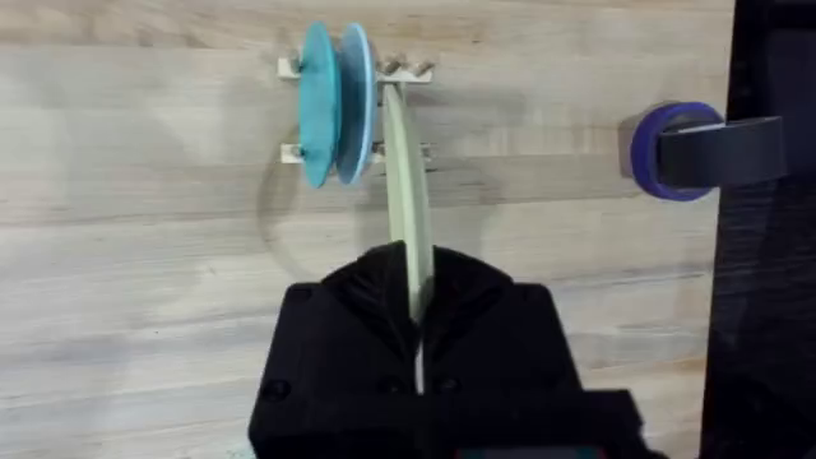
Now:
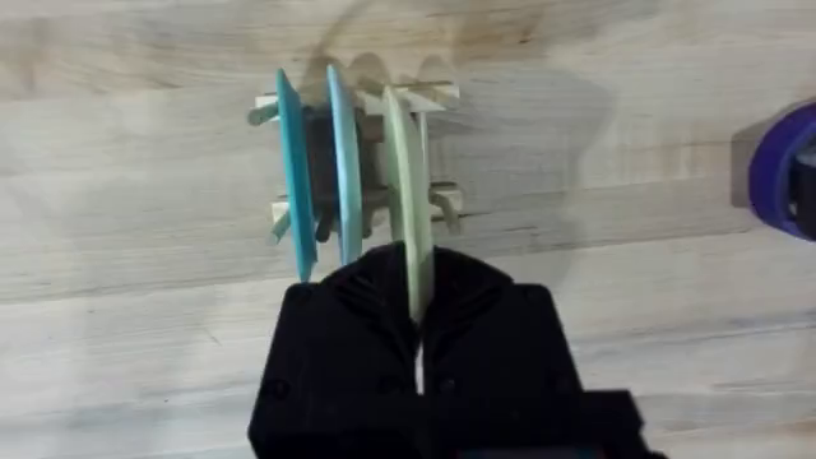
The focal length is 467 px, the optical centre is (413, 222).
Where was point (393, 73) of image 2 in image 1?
[381, 54]
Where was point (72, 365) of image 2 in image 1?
[71, 292]
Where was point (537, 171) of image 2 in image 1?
[484, 139]
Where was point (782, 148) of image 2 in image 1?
[650, 130]
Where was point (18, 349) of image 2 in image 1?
[20, 274]
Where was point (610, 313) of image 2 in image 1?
[540, 259]
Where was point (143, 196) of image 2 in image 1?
[168, 135]
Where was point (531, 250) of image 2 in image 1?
[480, 202]
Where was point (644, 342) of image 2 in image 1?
[566, 286]
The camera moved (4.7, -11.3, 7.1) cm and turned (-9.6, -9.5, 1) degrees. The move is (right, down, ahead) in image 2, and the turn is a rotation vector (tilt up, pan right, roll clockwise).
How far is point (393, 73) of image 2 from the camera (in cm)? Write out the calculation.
In image 1: (381, 54)
Lens distortion: small
Without the rotation = (381, 54) rotated by (9.6, 9.5, -1) degrees = (455, -42)
Shift in y = -42 - 73 = -115 px
Pixels from centre = -42 - 222 = -264 px
Depth = (focal length × move down - pixels from centre × move ahead) / shift = (467 × (-11.3) - (-264) × 7.1) / (-115) = (-5277.1 - (-1874.4)) / (-115) = -3402.7 / (-115) = 29.6 cm
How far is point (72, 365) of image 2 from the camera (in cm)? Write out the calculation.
In image 1: (71, 292)
Lens distortion: small
Without the rotation = (71, 292) rotated by (9.6, 9.5, -1) degrees = (181, 215)
Shift in y = 215 - 365 = -150 px
Pixels from centre = 215 - 222 = -7 px
Depth = (focal length × move down - pixels from centre × move ahead) / shift = (467 × (-11.3) - (-7) × 7.1) / (-150) = (-5277.1 - (-49.7)) / (-150) = -5227.4 / (-150) = 34.8 cm
